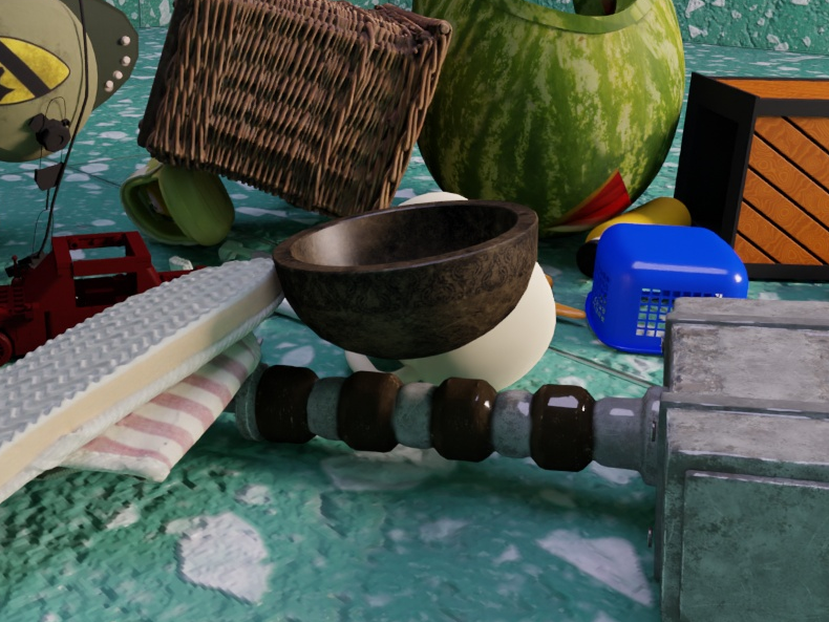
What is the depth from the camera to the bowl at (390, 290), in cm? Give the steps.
Edges: (281, 289), (538, 237)
Real size parallel to the image plane ≈ 12.2 cm
Size in the image = sqrt((538 - 281)^2 + (289 - 237)^2) = 262 px
Focal length ≈ 960 px
Distance from the camera = focal length * real size / size in the image = 960 * 12.2 / 262 = 44.7 cm
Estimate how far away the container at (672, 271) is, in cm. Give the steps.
Edges: (587, 295), (747, 295)
Real size parallel to the image plane ≈ 10.6 cm
Size in the image = 747 - 587 = 160 px
Distance from the camera = focal length * real size / size in the image = 960 * 10.6 / 160 = 63.6 cm
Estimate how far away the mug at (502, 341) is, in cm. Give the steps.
Edges: (345, 353), (545, 353)
Real size parallel to the image plane ≈ 11.3 cm
Size in the image = 545 - 345 = 200 px
Distance from the camera = focal length * real size / size in the image = 960 * 11.3 / 200 = 54.2 cm
